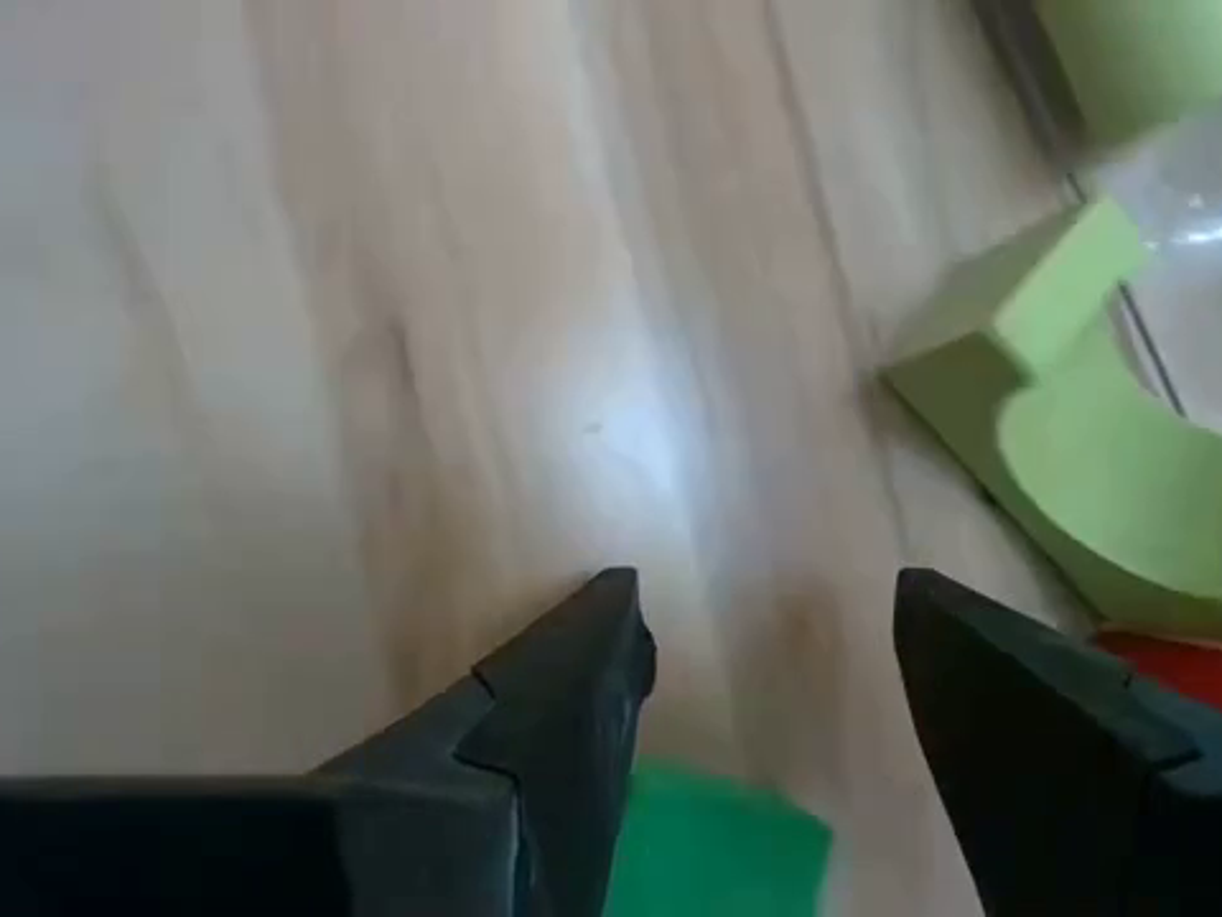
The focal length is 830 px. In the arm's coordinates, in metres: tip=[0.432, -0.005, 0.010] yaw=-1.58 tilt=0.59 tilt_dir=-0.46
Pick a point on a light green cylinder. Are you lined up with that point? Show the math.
Light green cylinder: at (1157, 54)
Going straight down, the gripper lands at: (754, 602)
Error right in the picture ≈ 0.053 m
Error up in the picture ≈ 0.079 m
Picture right, in the arm's axes = (cos(yaw), sin(yaw)) = (cos(-1.58), sin(-1.58)) = (-0.009, -1.000)
Picture up, in the arm's axes = (-sin(yaw), cos(yaw)) = (1.000, -0.009)
Move = error right · picture right + error up · picture up = 0.053 · (-0.009, -1.000) + 0.079 · (1.000, -0.009) = (0.079, -0.054) m
New position = tip + move = (0.432, -0.005) + (0.079, -0.054) = (0.511, -0.059) m
Length of the move = √(0.079² + (-0.054)²) = 0.096 m
Lined up (within 0.02 m)? 0.096 ≥ 0.02, so no
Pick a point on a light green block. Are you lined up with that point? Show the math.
Light green block: at (1179, 518)
Going straight down, the gripper lands at: (754, 602)
Error right in the picture ≈ 0.054 m
Error up in the picture ≈ 0.011 m
Picture right, in the arm's axes = (cos(yaw), sin(yaw)) = (cos(-1.58), sin(-1.58)) = (-0.009, -1.000)
Picture up, in the arm's axes = (-sin(yaw), cos(yaw)) = (1.000, -0.009)
Move = error right · picture right + error up · picture up = 0.054 · (-0.009, -1.000) + 0.011 · (1.000, -0.009) = (0.011, -0.054) m
New position = tip + move = (0.432, -0.005) + (0.011, -0.054) = (0.443, -0.059) m
Length of the move = √(0.011² + (-0.054)²) = 0.055 m
Lined up (within 0.02 m)? 0.055 ≥ 0.02, so no
